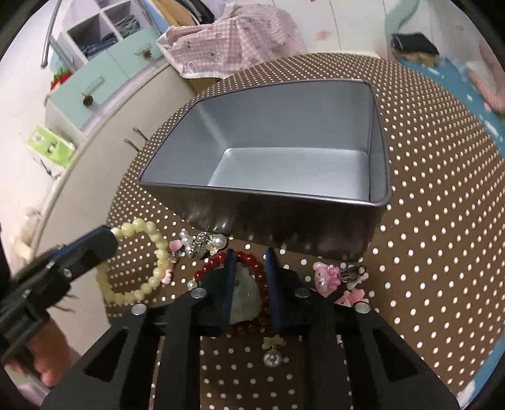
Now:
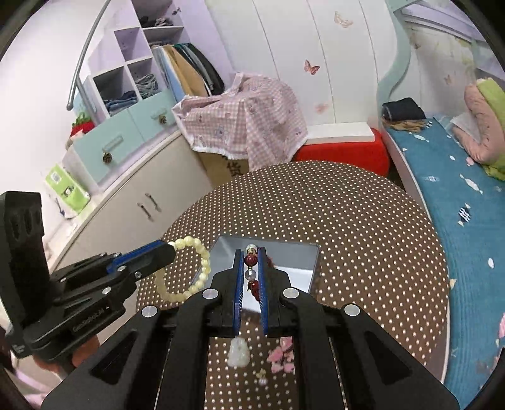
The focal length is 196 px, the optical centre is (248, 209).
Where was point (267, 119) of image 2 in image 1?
[264, 39]
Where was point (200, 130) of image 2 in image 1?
[190, 57]
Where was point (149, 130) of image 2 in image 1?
[133, 66]
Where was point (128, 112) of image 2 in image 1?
[108, 52]
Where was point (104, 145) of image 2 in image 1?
[84, 89]
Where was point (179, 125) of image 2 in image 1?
[166, 56]
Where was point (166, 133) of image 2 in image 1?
[153, 67]
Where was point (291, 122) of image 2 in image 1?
[291, 46]
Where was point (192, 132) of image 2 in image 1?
[181, 61]
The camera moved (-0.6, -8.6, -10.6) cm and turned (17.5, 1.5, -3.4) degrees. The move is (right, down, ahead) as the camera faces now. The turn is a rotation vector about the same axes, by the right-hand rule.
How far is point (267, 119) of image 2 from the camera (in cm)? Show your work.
Match in image 1: (264, 39)
Lens distortion: too large to triangulate
Depth by eye ≈ 102.1 cm
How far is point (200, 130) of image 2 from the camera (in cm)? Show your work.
Match in image 1: (190, 57)
Lens distortion: too large to triangulate
Depth by eye ≈ 104.7 cm
